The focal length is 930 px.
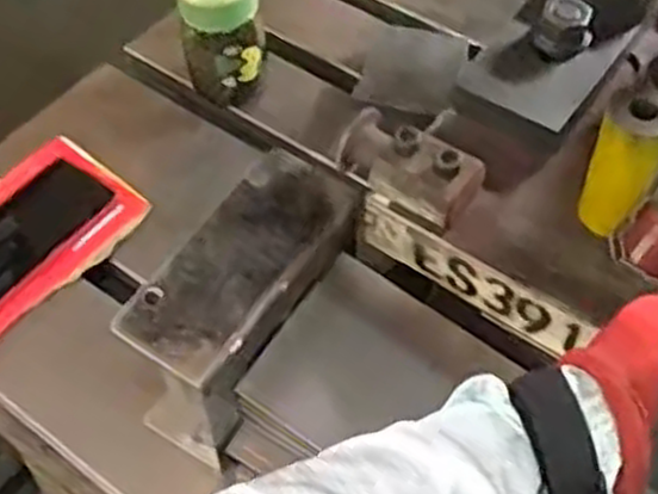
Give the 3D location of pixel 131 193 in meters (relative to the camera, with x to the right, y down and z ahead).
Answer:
(-0.160, -0.044, 0.757)

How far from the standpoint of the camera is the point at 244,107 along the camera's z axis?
88.5 centimetres

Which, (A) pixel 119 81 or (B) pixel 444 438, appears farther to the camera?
(A) pixel 119 81

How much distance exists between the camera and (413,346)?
63.2cm

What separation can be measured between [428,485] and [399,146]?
272mm

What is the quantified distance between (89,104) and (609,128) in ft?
1.791

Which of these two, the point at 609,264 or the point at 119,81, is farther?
the point at 119,81

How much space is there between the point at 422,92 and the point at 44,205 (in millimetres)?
331

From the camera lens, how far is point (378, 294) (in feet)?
2.053

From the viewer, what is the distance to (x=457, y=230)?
58.6cm

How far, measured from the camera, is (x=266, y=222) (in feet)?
1.940

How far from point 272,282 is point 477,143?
0.228 meters

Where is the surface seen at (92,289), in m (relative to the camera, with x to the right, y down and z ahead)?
(-0.187, 0.032, 0.746)

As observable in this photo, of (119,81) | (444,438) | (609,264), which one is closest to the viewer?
(444,438)

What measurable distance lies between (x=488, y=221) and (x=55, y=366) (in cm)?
37.4

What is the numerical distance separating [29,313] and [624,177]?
44.8 cm

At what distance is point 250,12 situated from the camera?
76.5cm

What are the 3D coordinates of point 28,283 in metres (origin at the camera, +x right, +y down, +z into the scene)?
(-0.230, 0.026, 0.720)

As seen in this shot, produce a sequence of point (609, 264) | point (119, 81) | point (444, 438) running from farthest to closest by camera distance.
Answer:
point (119, 81) > point (609, 264) > point (444, 438)

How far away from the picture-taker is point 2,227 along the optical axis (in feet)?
2.401

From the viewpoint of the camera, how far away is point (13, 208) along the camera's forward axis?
2.417 feet

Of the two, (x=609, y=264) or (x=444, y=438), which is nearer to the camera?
(x=444, y=438)

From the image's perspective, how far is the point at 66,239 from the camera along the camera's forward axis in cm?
73.3
